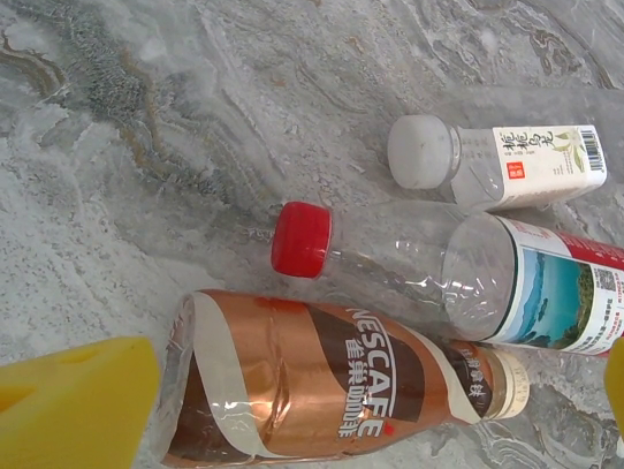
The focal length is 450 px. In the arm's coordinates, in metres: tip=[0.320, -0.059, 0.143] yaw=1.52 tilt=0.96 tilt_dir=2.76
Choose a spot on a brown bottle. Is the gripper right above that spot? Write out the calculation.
Brown bottle: at (284, 381)
Spot straight below the gripper: (295, 377)
Gap right in the image ≈ -0.004 m
Gap up in the image ≈ -0.001 m
Image right, in the arm's axes = (cos(yaw), sin(yaw)) = (cos(1.52), sin(1.52)) = (0.051, 0.999)
Image up, in the arm's axes = (-sin(yaw), cos(yaw)) = (-0.999, 0.051)
Move = gap right × image right + gap up × image up = -0.004 × (0.051, 0.999) + (-0.001) × (-0.999, 0.051) = (0.001, -0.004) m
Goal = tip + move = (0.320, -0.059) + (0.001, -0.004) = (0.321, -0.063) m
Distance to move = √(0.001² + (-0.004)²) = 0.004 m
Lined up (within 0.02 m)? 0.004 < 0.02, so yes
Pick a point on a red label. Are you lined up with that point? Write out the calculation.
Red label: at (590, 250)
Spot straight below the gripper: (295, 377)
Gap right in the image ≈ 0.150 m
Gap up in the image ≈ 0.064 m
Image right, in the arm's axes = (cos(yaw), sin(yaw)) = (cos(1.52), sin(1.52)) = (0.051, 0.999)
Image up, in the arm's axes = (-sin(yaw), cos(yaw)) = (-0.999, 0.051)
Move = gap right × image right + gap up × image up = 0.150 × (0.051, 0.999) + 0.064 × (-0.999, 0.051) = (-0.056, 0.153) m
Goal = tip + move = (0.320, -0.059) + (-0.056, 0.153) = (0.264, 0.094) m
Distance to move = √((-0.056)² + 0.153²) = 0.163 m
Lined up (within 0.02 m)? 0.163 ≥ 0.02, so no
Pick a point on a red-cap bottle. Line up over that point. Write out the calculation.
Red-cap bottle: at (301, 243)
Spot straight below the gripper: (295, 377)
Gap right in the image ≈ 0.002 m
Gap up in the image ≈ 0.052 m
Image right, in the arm's axes = (cos(yaw), sin(yaw)) = (cos(1.52), sin(1.52)) = (0.051, 0.999)
Image up, in the arm's axes = (-sin(yaw), cos(yaw)) = (-0.999, 0.051)
Move = gap right × image right + gap up × image up = 0.002 × (0.051, 0.999) + 0.052 × (-0.999, 0.051) = (-0.052, 0.005) m
Goal = tip + move = (0.320, -0.059) + (-0.052, 0.005) = (0.268, -0.054) m
Distance to move = √((-0.052)² + 0.005²) = 0.052 m
Already lined up (within 0.02 m)? 0.052 ≥ 0.02, so no
